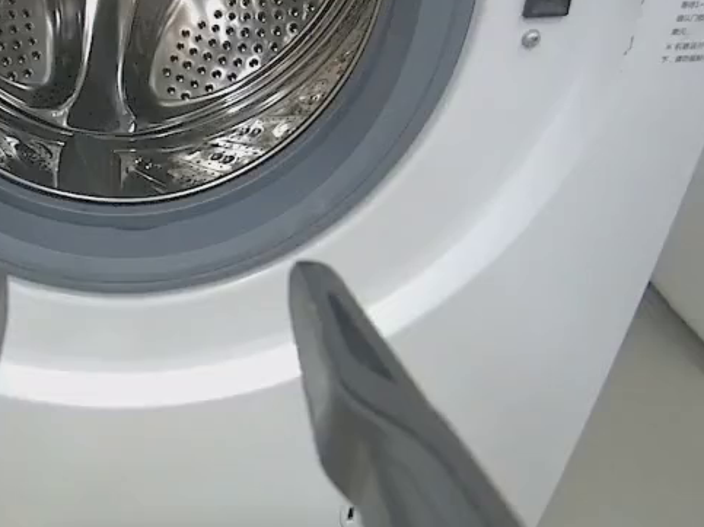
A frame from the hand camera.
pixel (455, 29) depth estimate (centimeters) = 38
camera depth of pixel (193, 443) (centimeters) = 49
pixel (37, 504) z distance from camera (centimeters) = 50
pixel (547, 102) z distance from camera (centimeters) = 42
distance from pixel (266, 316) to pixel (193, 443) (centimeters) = 11
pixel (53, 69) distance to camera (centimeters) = 43
